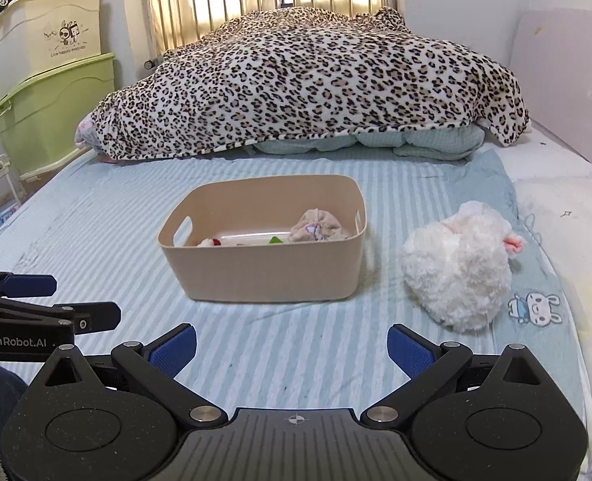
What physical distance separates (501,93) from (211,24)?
75.77 inches

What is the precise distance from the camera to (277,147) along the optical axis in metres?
0.857

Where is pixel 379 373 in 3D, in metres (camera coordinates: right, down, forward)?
(0.101, 0.159, 0.327)

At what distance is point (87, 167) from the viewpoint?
100.9 cm

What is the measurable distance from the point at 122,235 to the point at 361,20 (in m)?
1.393

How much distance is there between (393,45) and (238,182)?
55.7 cm

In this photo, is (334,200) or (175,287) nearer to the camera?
(175,287)

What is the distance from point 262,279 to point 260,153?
1.996 feet

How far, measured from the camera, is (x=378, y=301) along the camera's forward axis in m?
0.414

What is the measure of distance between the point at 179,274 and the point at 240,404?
20.0 cm

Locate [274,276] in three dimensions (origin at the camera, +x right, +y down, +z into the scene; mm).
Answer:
(-27, 47, 389)

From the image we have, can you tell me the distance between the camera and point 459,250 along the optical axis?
0.334m

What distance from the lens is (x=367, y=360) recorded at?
0.343 m

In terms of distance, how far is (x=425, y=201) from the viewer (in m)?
0.615

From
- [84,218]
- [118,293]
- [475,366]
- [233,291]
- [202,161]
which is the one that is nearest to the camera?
[475,366]

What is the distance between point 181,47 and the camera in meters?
1.308

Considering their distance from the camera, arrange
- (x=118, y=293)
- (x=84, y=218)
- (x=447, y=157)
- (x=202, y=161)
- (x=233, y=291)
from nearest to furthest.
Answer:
(x=233, y=291) < (x=118, y=293) < (x=84, y=218) < (x=447, y=157) < (x=202, y=161)

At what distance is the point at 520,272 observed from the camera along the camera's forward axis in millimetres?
411

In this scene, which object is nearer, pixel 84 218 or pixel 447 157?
pixel 84 218

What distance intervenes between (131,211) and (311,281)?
1.744ft

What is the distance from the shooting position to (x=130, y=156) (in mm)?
917

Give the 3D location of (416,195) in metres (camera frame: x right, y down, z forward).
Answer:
(0.271, -0.104, 0.636)

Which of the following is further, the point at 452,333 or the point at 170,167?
the point at 170,167
